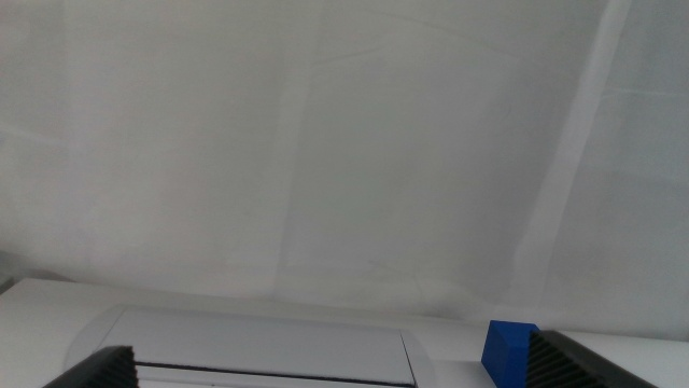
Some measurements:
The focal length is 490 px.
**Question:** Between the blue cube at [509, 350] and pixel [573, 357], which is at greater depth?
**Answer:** The farther one is the blue cube at [509, 350].

